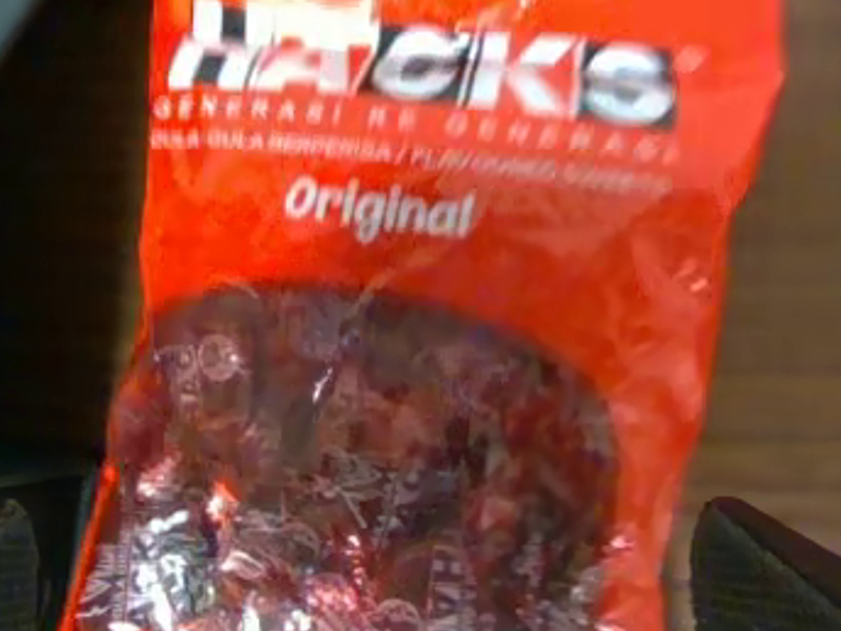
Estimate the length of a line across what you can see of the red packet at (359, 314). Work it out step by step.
Real size ~ 8.9 cm
Edge pixels: (143, 288), (709, 358)
Size in pixels = sqrt((709 - 143)**2 + (358 - 288)**2) = 570 px
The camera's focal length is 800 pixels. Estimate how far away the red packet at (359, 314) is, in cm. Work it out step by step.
Depth = focal length * real size / size in pixels = 800 * 8.9 / 570 = 12.5 cm
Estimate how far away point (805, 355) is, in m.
0.134
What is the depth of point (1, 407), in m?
0.164
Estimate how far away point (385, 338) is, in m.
0.120
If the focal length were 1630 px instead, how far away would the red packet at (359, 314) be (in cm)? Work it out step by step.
Depth = focal length * real size / size in pixels = 1630 * 8.9 / 570 = 25.5 cm
